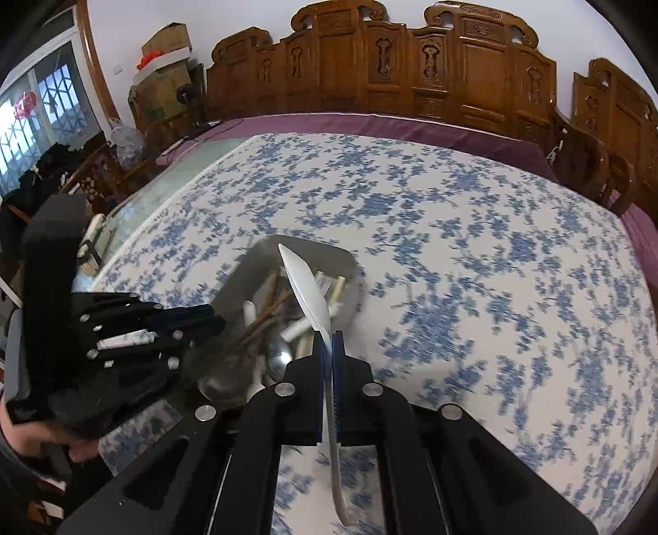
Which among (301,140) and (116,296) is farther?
(301,140)

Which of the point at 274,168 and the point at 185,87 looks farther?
the point at 185,87

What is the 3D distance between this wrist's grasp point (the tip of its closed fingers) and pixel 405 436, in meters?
0.075

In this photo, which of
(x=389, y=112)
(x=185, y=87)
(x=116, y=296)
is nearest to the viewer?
(x=116, y=296)

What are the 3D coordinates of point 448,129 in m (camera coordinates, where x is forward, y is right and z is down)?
(0.814, 0.494, -0.605)

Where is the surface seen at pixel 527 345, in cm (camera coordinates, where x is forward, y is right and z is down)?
(20.1, 21.4, 7.2)

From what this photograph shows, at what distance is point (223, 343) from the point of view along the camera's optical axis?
0.801 ft

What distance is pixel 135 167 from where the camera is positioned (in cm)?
125.4

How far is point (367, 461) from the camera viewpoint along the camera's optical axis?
17.1 cm

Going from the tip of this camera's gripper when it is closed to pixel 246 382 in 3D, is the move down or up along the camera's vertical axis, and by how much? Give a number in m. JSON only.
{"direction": "down", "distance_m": 0.059}

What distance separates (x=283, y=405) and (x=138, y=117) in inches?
84.26

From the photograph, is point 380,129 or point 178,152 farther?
point 178,152

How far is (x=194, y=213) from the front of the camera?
17.38 inches

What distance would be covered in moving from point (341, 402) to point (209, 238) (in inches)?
14.96

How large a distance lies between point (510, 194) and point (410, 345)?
35.7cm

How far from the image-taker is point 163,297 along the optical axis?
0.319 meters

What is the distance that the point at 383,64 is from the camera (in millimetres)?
842

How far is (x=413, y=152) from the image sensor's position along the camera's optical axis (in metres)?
0.470

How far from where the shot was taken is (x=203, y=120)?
144.3 cm

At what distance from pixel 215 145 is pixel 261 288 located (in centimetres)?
69.3

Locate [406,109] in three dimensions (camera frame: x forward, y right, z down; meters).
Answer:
(0.934, 0.365, -0.770)

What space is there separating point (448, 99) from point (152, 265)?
1214mm

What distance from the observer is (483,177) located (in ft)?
1.286

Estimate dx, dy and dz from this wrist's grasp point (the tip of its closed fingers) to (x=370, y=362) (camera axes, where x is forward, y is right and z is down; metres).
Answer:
(0.098, 0.040, 0.043)

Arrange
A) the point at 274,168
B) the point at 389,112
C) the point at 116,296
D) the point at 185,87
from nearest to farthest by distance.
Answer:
the point at 116,296 → the point at 274,168 → the point at 389,112 → the point at 185,87

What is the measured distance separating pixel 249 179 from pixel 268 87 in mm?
1154

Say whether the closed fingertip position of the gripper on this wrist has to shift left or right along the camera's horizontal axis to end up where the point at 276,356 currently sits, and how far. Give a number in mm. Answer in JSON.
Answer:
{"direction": "left", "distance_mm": 50}
